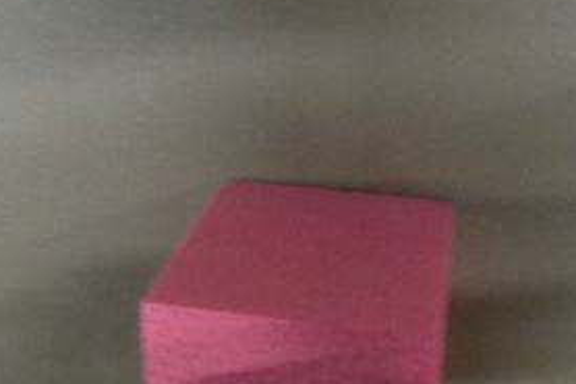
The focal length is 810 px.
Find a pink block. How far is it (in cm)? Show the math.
Location: (295, 314)
Edges: (143, 351), (440, 382)
Size in pixels = √((440 - 143)² + (382 - 351)²) = 299 px
Real size ≈ 5.9 cm
Distance from the camera = focal length × real size / size in pixels = 810 × 5.9 / 299 = 16.0 cm
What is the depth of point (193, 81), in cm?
19.5
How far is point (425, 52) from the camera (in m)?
0.185
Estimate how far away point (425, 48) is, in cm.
18.4
